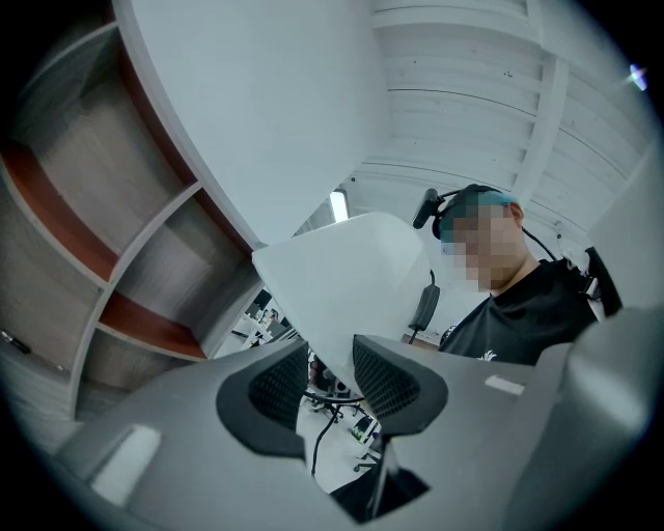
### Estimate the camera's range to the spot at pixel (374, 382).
87 millimeters.

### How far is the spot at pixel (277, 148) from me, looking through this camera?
400 millimeters.

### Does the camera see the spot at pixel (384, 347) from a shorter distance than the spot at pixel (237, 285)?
Yes.

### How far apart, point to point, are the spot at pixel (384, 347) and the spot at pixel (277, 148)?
547 millimeters.

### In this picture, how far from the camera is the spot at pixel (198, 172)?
169 millimeters.

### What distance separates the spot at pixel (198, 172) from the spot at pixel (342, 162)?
697 millimeters.

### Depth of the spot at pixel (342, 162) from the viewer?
699 millimeters.

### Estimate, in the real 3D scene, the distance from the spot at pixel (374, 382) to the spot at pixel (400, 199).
1956 millimeters.

